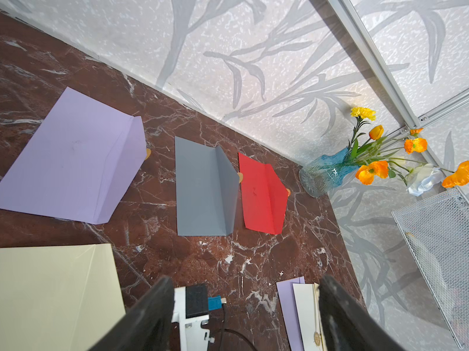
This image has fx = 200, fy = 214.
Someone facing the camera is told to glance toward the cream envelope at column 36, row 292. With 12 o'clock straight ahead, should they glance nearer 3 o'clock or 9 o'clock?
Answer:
3 o'clock
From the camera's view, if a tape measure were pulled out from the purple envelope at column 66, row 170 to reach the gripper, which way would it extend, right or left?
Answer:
right
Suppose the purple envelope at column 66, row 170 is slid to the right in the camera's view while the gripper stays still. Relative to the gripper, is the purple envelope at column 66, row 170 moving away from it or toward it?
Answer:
toward it
